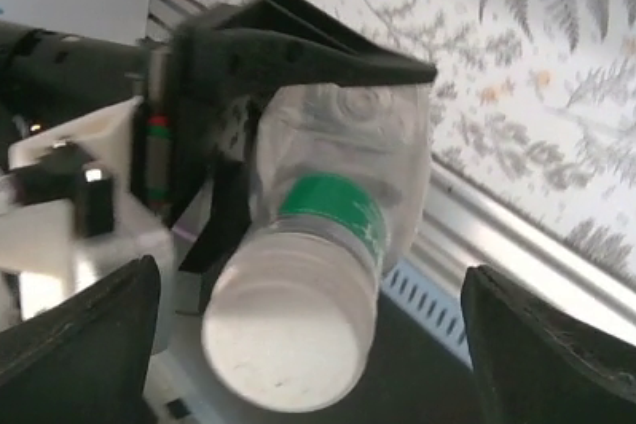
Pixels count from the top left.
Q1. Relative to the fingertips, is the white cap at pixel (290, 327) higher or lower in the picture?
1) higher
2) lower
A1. 2) lower

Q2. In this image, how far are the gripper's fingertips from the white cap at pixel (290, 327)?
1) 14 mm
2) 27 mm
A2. 1) 14 mm

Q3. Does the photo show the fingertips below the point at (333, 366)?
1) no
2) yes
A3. 1) no

